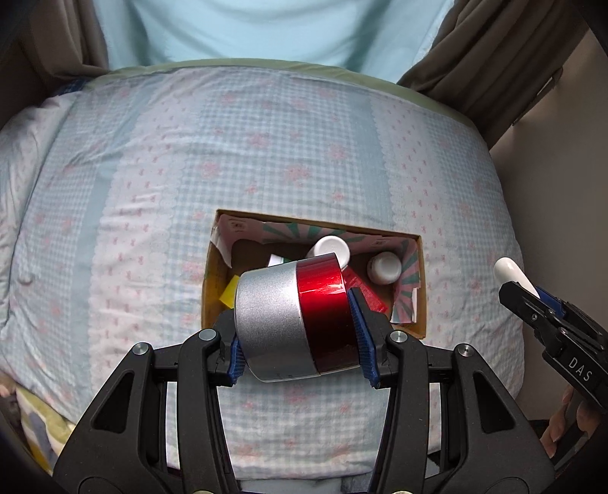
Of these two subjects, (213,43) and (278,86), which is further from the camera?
(213,43)

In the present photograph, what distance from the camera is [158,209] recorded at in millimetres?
374

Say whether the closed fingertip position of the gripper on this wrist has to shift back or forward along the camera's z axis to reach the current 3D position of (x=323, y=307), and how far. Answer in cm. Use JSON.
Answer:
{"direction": "back", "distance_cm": 5.4}

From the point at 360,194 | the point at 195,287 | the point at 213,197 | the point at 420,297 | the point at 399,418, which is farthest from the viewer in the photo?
the point at 360,194

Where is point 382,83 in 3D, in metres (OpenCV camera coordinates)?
(0.250, -0.472, 0.602)

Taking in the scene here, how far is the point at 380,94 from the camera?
22.38 inches

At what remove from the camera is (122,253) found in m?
0.334

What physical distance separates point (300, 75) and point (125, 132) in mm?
482

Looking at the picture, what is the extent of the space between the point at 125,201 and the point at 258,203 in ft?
0.918

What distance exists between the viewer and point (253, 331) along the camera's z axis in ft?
0.246

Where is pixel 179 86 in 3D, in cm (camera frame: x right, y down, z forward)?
(-32.9, -38.8, 46.8)

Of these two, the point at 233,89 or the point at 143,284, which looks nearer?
the point at 143,284

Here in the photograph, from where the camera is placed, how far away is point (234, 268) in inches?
14.32

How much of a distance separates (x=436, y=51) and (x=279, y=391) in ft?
3.179

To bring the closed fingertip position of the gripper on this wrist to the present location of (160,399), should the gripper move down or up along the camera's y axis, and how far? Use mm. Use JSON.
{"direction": "down", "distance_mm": 21}

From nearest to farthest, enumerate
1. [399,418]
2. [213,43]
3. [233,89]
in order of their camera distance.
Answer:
[399,418] → [233,89] → [213,43]

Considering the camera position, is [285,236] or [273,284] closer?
[273,284]

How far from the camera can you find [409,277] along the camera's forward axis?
0.357 m

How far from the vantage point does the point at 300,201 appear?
0.426 metres

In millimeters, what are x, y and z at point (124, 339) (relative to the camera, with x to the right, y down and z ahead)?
(-315, 189, 288)

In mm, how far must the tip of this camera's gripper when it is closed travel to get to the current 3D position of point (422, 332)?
275

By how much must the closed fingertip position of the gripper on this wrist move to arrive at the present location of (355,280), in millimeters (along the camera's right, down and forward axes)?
(82, 42, 231)

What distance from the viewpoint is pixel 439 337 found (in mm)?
390

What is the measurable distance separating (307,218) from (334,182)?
9.3 cm

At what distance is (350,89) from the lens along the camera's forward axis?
0.552 meters

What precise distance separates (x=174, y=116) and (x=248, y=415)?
630 millimetres

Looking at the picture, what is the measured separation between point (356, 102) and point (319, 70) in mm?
164
